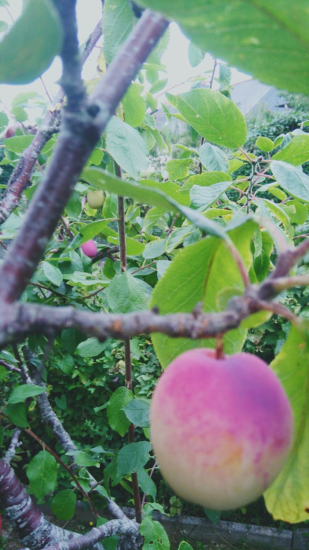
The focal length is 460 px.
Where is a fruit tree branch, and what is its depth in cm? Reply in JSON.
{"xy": [64, 433], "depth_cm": 59.2}
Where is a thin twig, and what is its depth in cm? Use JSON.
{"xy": [64, 466], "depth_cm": 51.8}
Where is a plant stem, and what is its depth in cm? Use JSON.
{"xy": [126, 342], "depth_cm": 44.5}
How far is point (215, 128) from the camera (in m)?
0.377
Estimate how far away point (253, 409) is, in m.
0.211
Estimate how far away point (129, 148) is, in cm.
36.8
